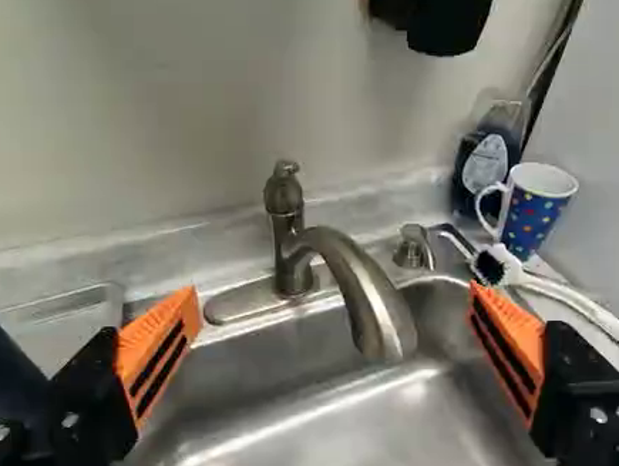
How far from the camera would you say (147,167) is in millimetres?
451

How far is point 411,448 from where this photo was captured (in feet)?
1.806

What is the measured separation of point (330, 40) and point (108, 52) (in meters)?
0.246

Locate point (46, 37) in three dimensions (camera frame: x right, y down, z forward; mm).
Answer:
(-258, -191, 335)

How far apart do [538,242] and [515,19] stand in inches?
13.10

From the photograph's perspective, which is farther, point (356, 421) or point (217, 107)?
point (356, 421)

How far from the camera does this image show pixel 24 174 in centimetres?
41.4

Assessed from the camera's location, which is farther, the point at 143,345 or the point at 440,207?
the point at 440,207

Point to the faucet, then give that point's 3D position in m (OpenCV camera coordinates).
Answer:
[360, 282], at (0.041, 0.039, 0.271)

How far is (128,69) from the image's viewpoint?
372 mm

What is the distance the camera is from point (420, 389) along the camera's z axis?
23.98 inches

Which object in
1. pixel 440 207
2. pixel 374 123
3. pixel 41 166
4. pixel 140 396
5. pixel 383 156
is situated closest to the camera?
pixel 140 396

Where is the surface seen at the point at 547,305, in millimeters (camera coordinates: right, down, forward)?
(342, 104, 477)

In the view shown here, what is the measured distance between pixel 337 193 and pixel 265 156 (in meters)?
0.133

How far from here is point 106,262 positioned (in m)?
0.493

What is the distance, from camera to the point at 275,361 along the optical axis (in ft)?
1.725

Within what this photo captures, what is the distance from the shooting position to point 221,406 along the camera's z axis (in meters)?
0.539

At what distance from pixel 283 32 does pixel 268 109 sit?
94 millimetres

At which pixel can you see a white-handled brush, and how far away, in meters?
(609, 327), 0.430 meters

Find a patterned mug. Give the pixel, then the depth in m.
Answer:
[540, 210], 0.458 m
